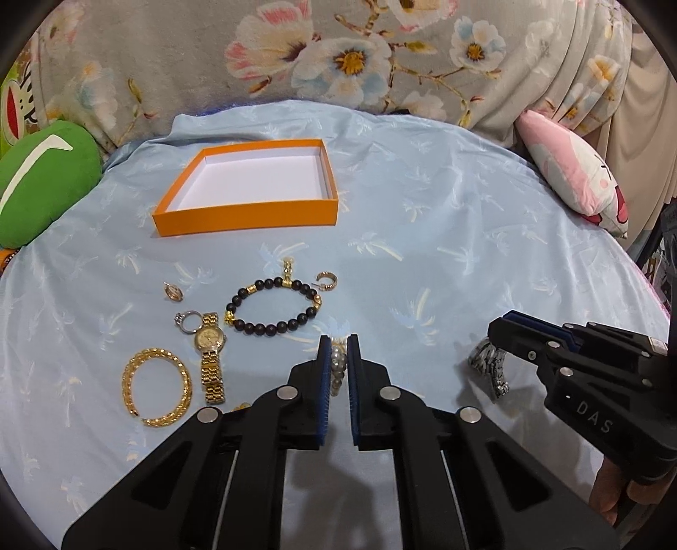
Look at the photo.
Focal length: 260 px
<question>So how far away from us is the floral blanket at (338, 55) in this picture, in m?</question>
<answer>0.396 m</answer>
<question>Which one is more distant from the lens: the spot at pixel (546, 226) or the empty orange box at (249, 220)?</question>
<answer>the spot at pixel (546, 226)</answer>
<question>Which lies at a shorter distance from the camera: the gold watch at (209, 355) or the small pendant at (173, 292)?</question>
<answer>the gold watch</answer>
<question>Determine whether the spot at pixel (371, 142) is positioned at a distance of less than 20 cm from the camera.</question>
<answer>no</answer>
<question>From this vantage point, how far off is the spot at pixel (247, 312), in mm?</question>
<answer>190 mm</answer>
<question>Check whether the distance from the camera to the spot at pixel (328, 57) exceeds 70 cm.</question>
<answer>no</answer>
